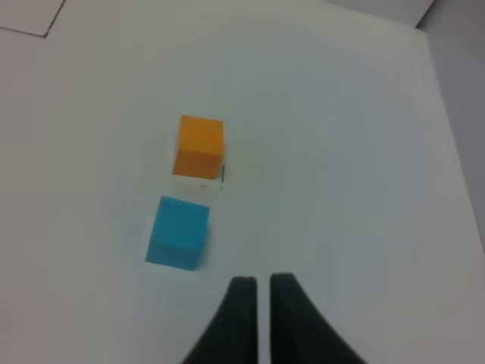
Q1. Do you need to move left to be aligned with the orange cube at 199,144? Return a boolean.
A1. true

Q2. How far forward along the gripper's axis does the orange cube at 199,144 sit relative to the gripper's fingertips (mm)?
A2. 291mm

